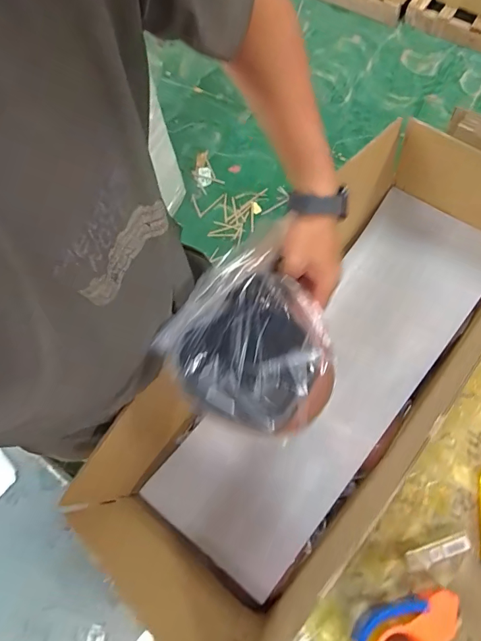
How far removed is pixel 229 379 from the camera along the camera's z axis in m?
0.443

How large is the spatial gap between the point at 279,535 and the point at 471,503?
305 mm

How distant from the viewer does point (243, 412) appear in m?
0.432

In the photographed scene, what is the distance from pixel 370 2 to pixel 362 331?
191.8 centimetres

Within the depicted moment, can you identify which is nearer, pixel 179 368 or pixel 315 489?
pixel 179 368

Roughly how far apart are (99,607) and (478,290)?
2.823 feet

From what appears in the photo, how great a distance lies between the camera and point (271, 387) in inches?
16.24

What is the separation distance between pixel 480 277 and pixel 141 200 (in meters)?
0.658

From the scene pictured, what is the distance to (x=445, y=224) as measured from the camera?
73.6cm

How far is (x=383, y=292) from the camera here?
0.790 metres

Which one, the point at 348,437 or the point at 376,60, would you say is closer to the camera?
the point at 348,437

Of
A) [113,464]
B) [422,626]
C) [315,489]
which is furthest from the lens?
[315,489]

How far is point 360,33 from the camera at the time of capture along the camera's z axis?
1832mm

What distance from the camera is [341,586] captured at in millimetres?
577

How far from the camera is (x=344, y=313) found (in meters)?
0.811

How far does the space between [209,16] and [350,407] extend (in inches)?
24.99

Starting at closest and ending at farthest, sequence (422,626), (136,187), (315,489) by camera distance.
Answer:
(136,187)
(422,626)
(315,489)

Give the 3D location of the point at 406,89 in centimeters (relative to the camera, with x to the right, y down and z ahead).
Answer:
(82.8, -114.3, 181.6)

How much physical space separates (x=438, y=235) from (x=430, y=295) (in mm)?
120

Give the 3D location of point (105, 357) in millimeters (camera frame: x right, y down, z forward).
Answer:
(-139, 36, 459)

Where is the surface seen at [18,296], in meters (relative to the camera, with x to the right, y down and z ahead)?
(-0.128, -0.017, 0.257)

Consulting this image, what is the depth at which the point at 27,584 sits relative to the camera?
0.768 meters
